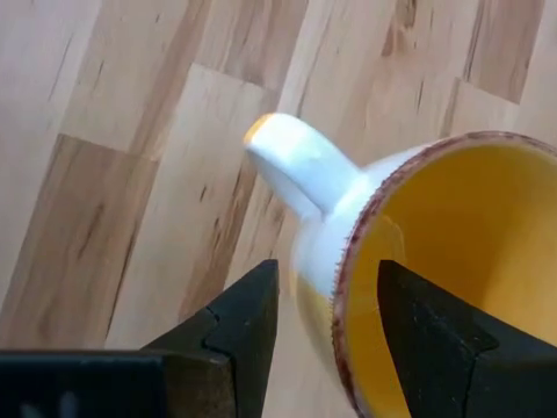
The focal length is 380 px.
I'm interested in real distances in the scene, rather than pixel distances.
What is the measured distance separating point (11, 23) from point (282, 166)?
0.484 feet

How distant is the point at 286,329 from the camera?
18.5cm

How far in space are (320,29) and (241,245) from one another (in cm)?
11.5

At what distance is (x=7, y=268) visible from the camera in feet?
0.541

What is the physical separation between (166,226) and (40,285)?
5.8cm

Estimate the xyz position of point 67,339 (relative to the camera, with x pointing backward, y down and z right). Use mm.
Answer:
(-169, 57, -92)

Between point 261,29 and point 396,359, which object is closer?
point 396,359

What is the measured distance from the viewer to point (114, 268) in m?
0.172

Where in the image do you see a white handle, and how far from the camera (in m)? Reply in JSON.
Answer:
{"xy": [296, 151], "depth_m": 0.099}

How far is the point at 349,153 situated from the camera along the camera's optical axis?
191 millimetres

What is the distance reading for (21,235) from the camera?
16.6cm

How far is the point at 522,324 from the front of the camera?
117 mm

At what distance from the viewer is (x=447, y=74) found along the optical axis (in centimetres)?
20.0

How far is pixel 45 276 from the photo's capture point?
0.167 m

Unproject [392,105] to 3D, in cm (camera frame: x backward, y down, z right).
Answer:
(-19.5, -5.5, 6.0)

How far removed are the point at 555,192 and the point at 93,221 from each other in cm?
17.4

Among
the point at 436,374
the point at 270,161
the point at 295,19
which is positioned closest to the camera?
the point at 436,374

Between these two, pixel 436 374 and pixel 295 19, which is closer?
pixel 436 374
